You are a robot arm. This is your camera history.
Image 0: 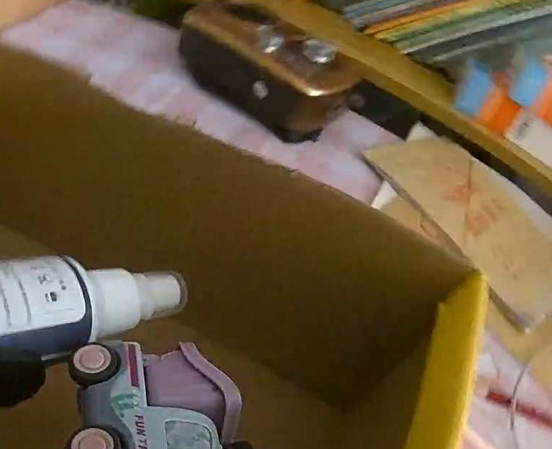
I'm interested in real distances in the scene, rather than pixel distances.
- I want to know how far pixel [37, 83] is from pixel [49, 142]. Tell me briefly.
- Around 29 millimetres.
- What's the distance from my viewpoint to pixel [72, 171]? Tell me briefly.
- Looks like 223 millimetres.
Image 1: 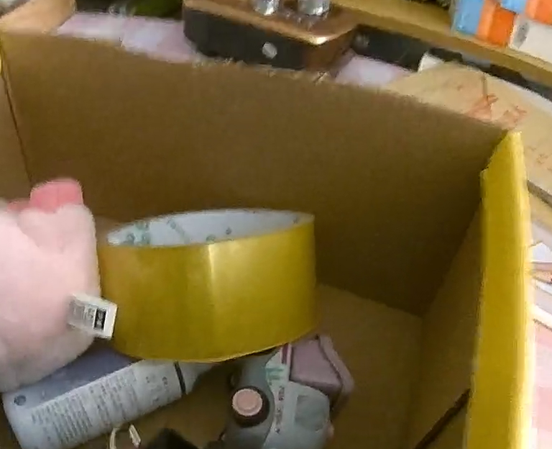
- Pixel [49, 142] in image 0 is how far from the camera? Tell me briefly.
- It's 217 millimetres away.
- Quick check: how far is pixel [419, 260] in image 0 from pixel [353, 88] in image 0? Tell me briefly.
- My estimate is 252 millimetres.
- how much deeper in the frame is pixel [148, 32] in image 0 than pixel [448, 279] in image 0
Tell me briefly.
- 283 millimetres behind.
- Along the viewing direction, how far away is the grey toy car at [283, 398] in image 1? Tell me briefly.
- Its depth is about 184 millimetres.
